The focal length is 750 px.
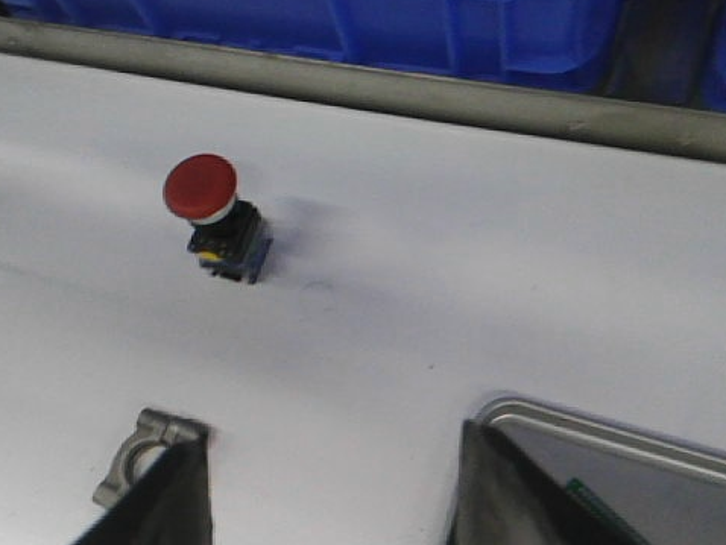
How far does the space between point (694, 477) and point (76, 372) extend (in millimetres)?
316

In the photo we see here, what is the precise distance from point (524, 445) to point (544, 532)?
0.28m

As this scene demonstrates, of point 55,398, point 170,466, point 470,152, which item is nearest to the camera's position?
point 170,466

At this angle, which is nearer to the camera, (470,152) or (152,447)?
(152,447)

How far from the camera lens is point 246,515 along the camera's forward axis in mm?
360

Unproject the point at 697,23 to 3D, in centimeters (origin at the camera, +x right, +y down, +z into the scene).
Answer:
(17.2, -12.8, 40.1)

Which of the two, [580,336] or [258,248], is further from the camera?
[258,248]

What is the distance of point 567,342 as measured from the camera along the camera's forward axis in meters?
0.38

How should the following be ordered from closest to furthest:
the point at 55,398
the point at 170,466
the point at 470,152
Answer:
1. the point at 170,466
2. the point at 55,398
3. the point at 470,152

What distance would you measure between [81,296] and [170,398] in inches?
3.67

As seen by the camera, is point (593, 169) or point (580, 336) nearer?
point (580, 336)

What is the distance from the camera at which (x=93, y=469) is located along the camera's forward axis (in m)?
0.38

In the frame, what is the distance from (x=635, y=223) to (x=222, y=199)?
213mm

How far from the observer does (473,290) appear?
0.40 meters

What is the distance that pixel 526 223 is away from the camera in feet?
1.35

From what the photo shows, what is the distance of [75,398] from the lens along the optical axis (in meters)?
0.41

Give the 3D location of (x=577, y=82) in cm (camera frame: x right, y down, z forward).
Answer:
(11.3, -10.0, 40.8)

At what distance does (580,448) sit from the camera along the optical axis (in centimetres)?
34.8

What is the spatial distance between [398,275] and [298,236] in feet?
0.21

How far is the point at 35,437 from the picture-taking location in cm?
39.8

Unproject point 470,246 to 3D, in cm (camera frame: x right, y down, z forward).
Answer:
(5.8, -1.4, 41.0)

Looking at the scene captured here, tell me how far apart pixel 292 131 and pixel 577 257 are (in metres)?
0.19

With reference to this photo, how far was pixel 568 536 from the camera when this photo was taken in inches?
3.23
